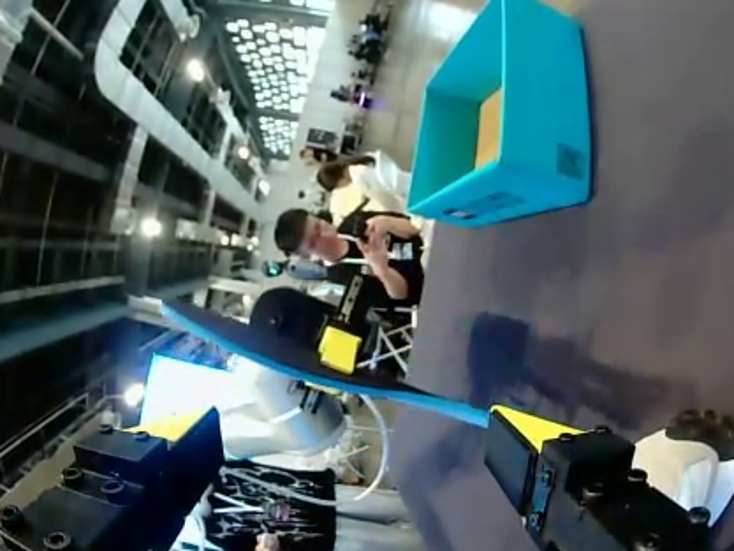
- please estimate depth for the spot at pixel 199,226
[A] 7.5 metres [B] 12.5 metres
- [A] 7.5 metres
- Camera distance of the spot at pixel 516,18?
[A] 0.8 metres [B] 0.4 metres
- [B] 0.4 metres
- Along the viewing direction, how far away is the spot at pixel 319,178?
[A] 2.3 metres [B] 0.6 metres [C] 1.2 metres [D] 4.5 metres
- [A] 2.3 metres
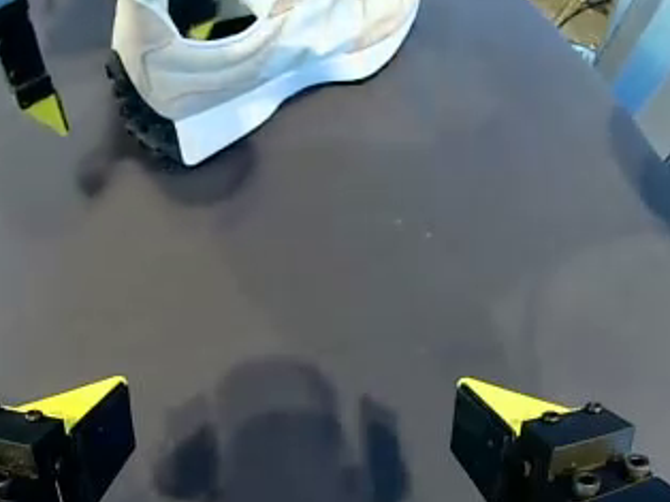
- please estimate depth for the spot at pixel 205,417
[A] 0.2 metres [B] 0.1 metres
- [A] 0.2 metres
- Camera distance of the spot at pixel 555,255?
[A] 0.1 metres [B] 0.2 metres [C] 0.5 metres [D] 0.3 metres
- [D] 0.3 metres
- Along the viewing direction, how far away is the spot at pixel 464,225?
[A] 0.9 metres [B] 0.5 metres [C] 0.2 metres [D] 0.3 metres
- [D] 0.3 metres
